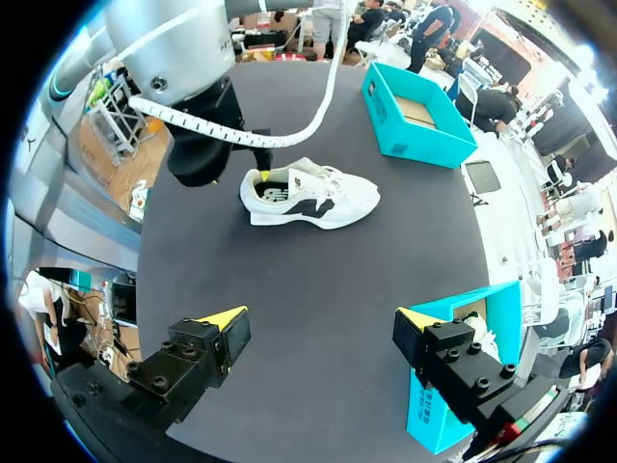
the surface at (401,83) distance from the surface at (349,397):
101.3 cm.
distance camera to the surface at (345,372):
35.1 cm.
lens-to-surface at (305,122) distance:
52.7 cm.
